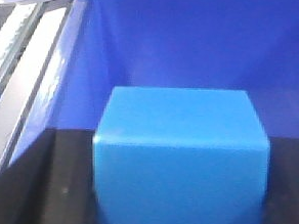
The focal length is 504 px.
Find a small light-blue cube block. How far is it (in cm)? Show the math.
Position in the image: (181, 177)
Opposite edges: (95, 186), (264, 193)
Size in pixels = √((264 − 95)² + (193 − 186)²) = 169 px
Real size ≈ 3.3 cm
Depth = focal length × real size ÷ size in pixels = 504 × 3.3 ÷ 169 = 9.8 cm
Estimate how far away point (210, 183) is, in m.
0.10
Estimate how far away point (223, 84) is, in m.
0.72
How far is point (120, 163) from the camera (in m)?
0.10
